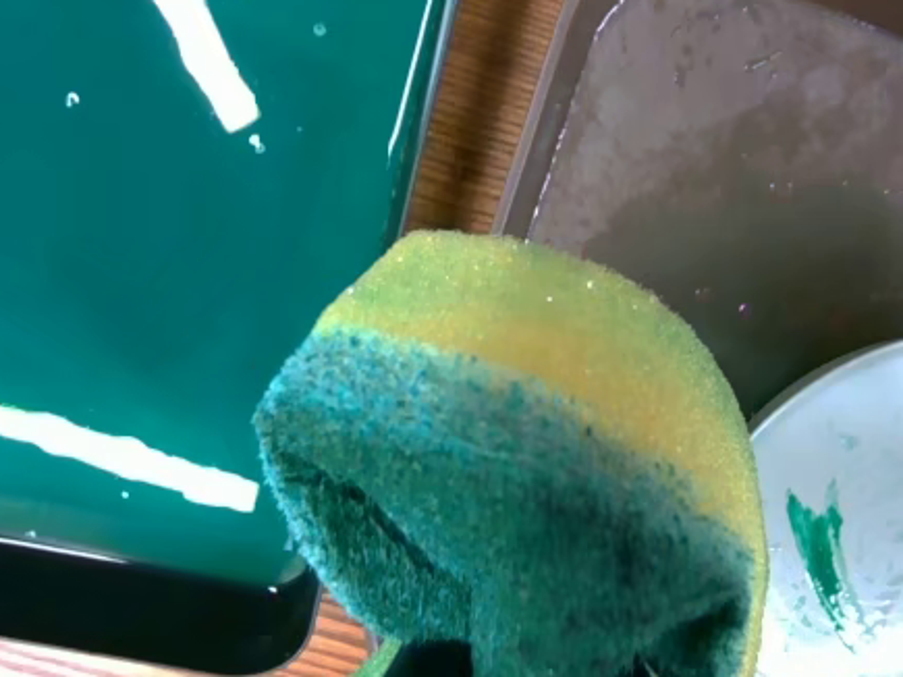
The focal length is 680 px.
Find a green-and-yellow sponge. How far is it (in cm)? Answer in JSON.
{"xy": [501, 424], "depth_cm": 6.9}
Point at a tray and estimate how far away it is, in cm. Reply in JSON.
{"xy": [864, 165], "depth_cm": 22.1}
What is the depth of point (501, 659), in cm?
7.2
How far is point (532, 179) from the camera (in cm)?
21.3
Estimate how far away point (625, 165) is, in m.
0.216
